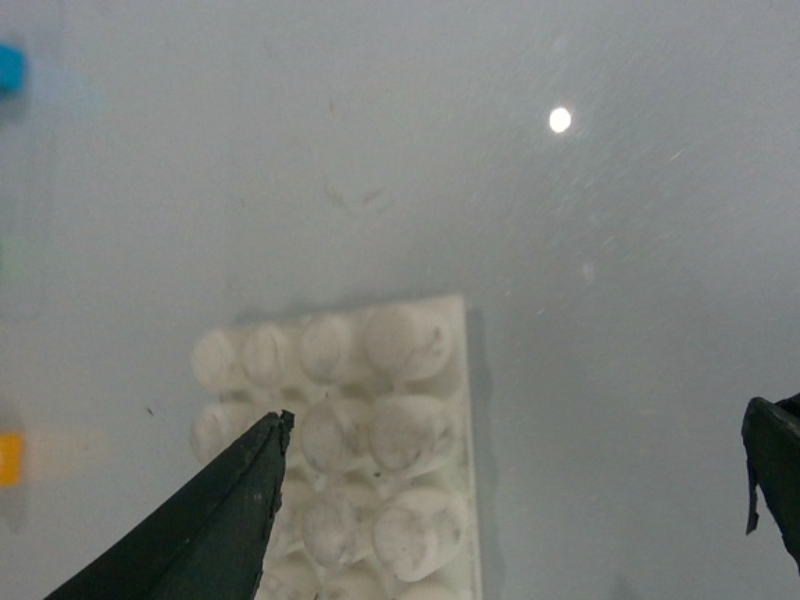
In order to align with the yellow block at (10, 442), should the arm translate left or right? left
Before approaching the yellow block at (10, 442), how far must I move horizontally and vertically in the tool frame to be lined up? left: 0.291 m, down: 0.192 m
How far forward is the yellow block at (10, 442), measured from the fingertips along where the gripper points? 0.182 m
